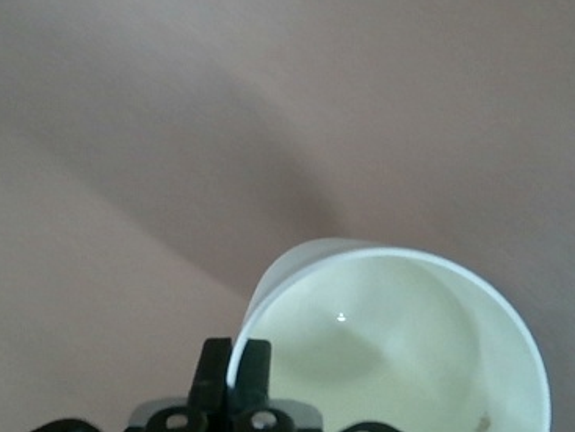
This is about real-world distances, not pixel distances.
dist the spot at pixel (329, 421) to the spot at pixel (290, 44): 0.15 m
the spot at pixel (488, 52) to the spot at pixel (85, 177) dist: 0.18 m
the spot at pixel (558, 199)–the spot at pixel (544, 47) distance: 0.06 m
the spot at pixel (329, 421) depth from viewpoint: 0.21 m
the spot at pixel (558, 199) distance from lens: 0.25 m
